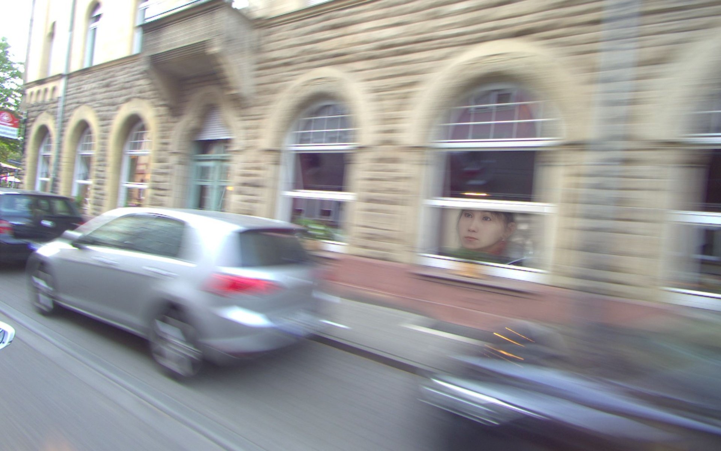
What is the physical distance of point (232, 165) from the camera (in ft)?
27.7

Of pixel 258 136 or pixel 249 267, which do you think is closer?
pixel 249 267

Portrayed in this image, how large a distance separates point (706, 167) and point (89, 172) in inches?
661

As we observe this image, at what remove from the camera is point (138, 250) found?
3691mm

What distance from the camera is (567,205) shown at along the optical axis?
16.4 feet

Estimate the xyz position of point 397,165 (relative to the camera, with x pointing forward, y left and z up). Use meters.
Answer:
(6.29, -0.60, 1.15)

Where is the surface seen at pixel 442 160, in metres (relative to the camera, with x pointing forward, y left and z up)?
(6.61, -1.44, 1.29)

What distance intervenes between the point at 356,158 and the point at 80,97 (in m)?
11.3

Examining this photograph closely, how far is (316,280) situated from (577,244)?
11.4ft

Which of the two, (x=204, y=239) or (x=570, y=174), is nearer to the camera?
(x=204, y=239)

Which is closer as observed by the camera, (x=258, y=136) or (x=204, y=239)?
(x=204, y=239)

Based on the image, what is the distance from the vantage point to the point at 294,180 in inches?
323

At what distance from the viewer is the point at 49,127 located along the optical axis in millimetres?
13655

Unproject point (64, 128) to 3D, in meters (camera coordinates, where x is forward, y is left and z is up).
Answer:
(12.96, 10.39, 3.59)

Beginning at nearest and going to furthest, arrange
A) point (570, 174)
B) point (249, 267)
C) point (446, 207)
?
point (249, 267)
point (570, 174)
point (446, 207)

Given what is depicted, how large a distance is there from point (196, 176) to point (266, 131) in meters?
3.00

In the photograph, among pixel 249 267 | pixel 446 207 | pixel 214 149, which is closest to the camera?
pixel 249 267

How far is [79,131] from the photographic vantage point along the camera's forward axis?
12.8 meters

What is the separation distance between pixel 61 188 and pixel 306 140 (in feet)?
34.7

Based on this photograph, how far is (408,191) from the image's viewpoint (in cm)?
618

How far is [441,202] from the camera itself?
20.4 feet

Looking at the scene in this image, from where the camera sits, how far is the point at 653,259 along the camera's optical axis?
14.8 feet

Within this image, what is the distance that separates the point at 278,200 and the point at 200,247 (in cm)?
464
